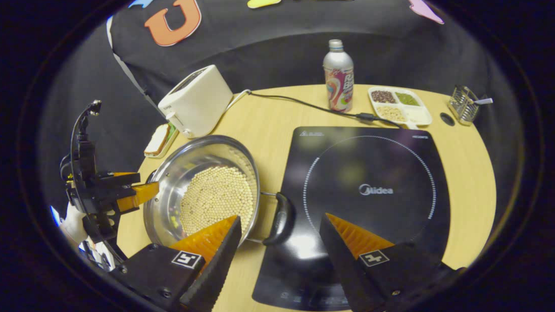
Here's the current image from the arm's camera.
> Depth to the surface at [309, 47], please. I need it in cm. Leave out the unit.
41.0
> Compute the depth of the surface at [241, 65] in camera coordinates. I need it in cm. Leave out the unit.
50.9
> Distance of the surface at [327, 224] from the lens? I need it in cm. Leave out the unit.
12.7
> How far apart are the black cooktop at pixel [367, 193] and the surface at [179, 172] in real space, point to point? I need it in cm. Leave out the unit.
37.0
